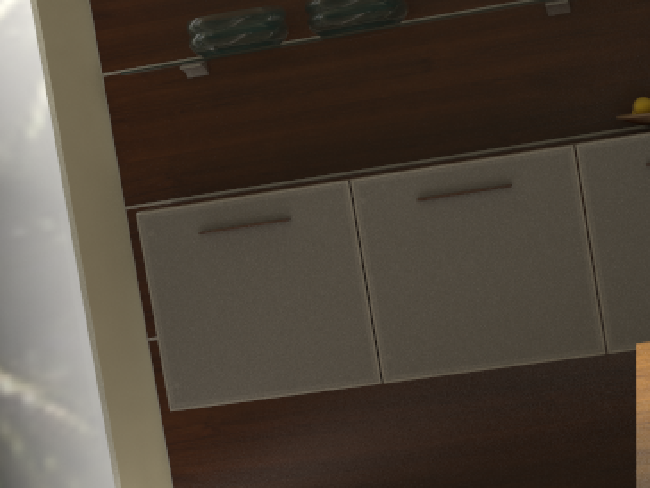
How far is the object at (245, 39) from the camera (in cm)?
451.7
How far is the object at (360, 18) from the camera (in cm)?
445.8
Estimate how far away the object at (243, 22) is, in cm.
451.4
